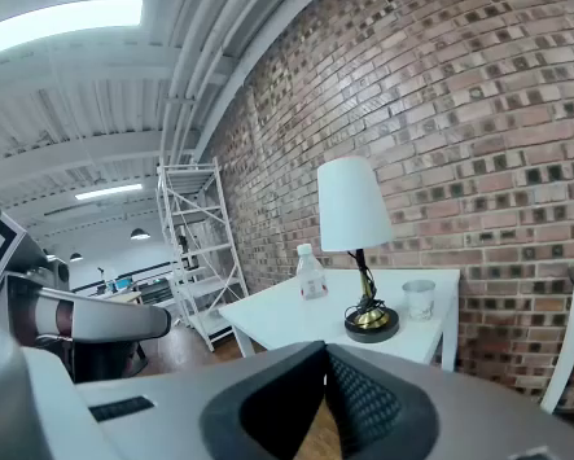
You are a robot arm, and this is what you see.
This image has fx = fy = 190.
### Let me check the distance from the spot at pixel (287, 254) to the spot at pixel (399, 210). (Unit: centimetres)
89 centimetres

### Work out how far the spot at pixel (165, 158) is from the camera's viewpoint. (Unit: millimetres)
3053 millimetres

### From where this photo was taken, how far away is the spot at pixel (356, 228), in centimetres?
34 centimetres

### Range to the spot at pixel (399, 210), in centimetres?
70 centimetres

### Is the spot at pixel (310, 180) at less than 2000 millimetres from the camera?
Yes

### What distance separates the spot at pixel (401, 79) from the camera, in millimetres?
584 millimetres

